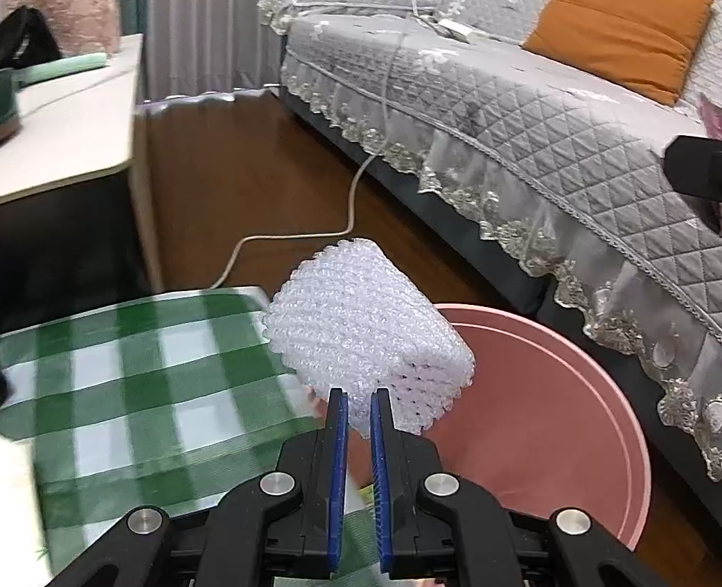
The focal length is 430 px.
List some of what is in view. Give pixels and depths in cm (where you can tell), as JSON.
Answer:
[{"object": "green checked tablecloth", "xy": [138, 376], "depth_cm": 21.6}, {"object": "pink round plastic bin", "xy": [589, 397], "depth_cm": 30.2}, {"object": "white foam-net sleeve", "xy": [367, 338]}]

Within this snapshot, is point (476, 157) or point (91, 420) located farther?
point (476, 157)

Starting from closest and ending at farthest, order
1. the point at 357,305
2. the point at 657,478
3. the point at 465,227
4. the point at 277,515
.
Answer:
the point at 277,515 → the point at 357,305 → the point at 657,478 → the point at 465,227

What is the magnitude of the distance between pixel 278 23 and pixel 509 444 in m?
1.517

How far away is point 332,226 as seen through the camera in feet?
3.094

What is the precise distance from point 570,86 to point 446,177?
284mm

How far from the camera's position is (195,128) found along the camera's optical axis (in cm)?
145.1

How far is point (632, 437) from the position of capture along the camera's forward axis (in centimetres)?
25.3

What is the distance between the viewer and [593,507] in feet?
0.865

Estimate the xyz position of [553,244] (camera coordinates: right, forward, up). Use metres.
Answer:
(0.278, 0.571, 0.071)

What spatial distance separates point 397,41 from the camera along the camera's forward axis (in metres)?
0.821

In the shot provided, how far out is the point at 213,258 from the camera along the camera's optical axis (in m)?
0.814

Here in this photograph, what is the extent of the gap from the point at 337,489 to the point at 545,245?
0.582 meters

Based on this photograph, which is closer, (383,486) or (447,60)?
(383,486)

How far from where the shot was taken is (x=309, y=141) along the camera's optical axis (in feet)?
4.502

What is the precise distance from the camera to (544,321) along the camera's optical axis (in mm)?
656

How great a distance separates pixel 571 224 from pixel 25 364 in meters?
0.616

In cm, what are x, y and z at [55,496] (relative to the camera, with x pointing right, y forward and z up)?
(-14.9, 15.1, -9.9)
